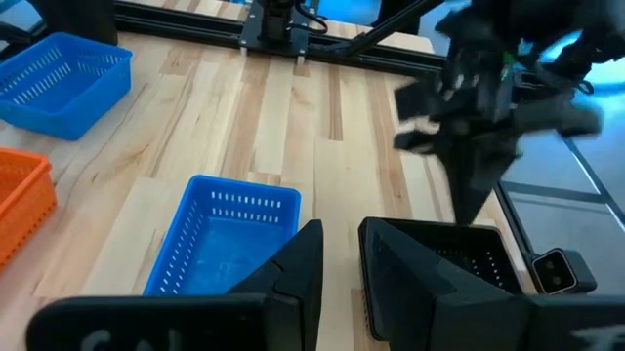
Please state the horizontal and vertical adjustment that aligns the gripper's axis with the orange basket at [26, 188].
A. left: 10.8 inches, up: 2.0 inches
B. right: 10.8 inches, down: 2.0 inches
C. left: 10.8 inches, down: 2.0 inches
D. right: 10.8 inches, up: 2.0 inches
C.
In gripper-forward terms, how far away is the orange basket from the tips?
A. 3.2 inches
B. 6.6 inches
B.
